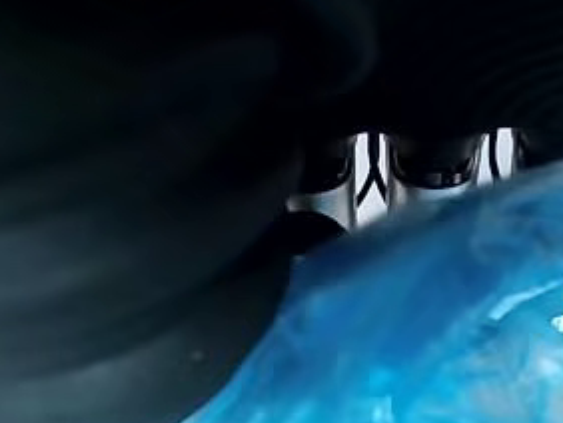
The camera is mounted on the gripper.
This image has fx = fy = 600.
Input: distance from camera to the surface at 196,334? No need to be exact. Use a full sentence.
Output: The surface at 196,334 is at a depth of 7 centimeters.
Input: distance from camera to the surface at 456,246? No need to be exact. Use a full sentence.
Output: The surface at 456,246 is at a depth of 9 centimeters.
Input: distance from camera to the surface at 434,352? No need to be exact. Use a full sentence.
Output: The surface at 434,352 is at a depth of 9 centimeters.
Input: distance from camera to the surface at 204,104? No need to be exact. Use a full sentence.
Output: The surface at 204,104 is at a depth of 5 centimeters.
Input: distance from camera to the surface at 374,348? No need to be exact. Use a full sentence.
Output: The surface at 374,348 is at a depth of 8 centimeters.
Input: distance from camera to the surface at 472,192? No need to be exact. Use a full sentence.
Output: The surface at 472,192 is at a depth of 9 centimeters.
